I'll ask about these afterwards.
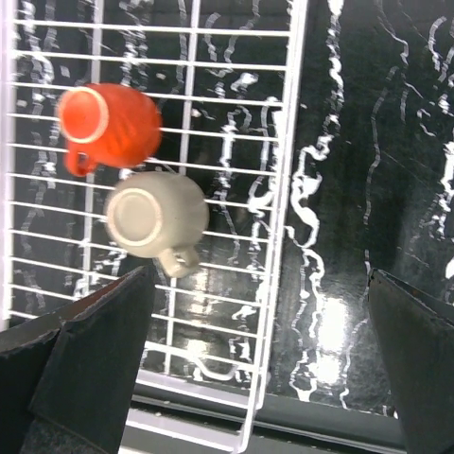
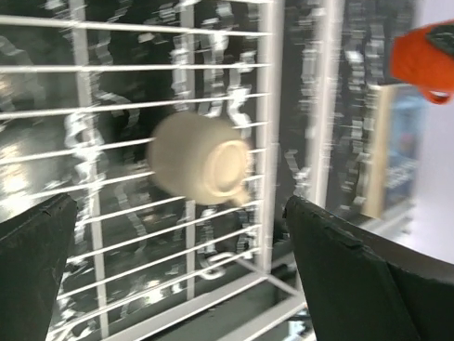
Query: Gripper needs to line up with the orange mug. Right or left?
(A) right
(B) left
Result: A
